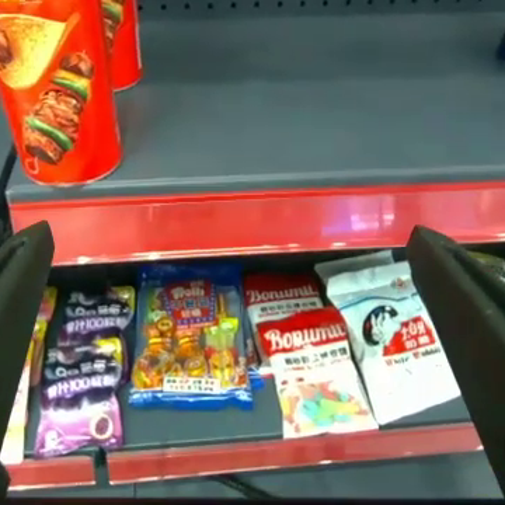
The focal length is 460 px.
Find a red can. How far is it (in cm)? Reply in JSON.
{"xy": [52, 84], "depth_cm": 23.9}
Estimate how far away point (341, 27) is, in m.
0.47
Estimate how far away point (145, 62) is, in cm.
40.9
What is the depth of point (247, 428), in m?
0.59
